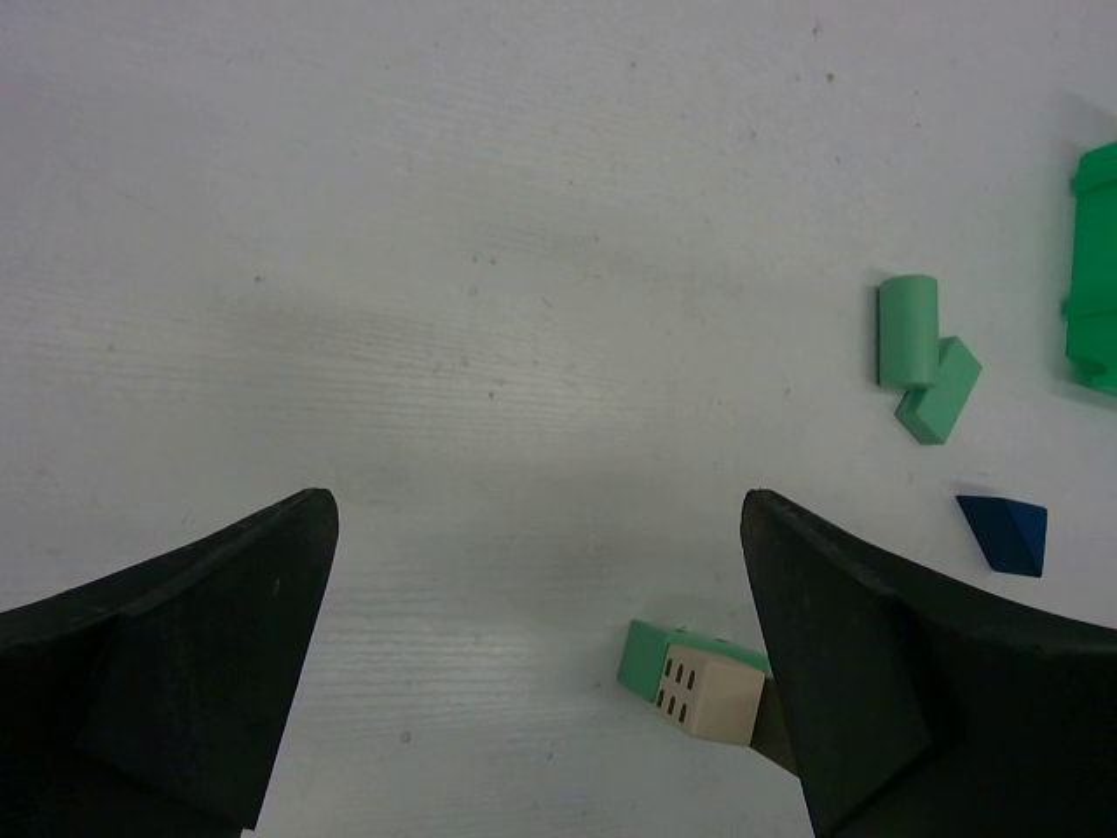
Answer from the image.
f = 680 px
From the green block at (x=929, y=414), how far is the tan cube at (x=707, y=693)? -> about 22.0 cm
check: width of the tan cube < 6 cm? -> yes
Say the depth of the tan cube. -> about 25.6 cm
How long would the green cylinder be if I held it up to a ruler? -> about 6.2 cm
